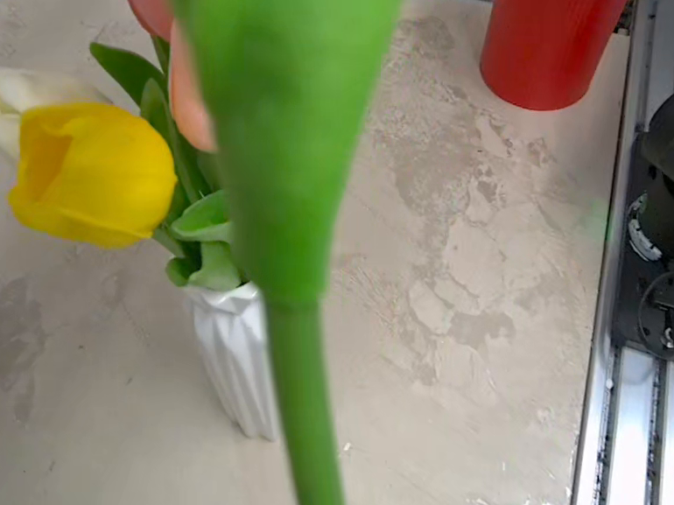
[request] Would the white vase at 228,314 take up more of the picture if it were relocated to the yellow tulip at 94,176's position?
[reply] yes
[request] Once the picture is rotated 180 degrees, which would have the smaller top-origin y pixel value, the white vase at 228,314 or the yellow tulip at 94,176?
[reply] the white vase
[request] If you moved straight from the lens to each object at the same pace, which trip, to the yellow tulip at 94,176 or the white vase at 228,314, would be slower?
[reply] the white vase
